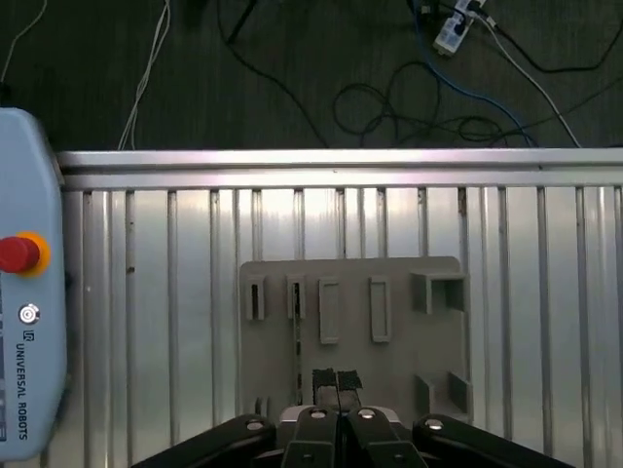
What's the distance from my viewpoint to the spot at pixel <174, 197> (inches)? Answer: The spot at pixel <174, 197> appears at a camera distance of 14.6 inches.
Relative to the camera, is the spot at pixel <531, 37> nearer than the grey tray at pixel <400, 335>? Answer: No
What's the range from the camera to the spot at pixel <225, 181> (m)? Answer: In camera coordinates, the spot at pixel <225, 181> has a depth of 0.367 meters.
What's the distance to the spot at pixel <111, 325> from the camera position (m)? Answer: The estimated depth of the spot at pixel <111, 325> from the camera is 0.360 meters.
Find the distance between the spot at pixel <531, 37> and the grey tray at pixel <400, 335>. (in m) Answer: The spot at pixel <531, 37> and the grey tray at pixel <400, 335> sit about 1.331 meters from each other.
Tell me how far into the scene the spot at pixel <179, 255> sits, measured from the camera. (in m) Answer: The estimated depth of the spot at pixel <179, 255> from the camera is 0.364 meters.
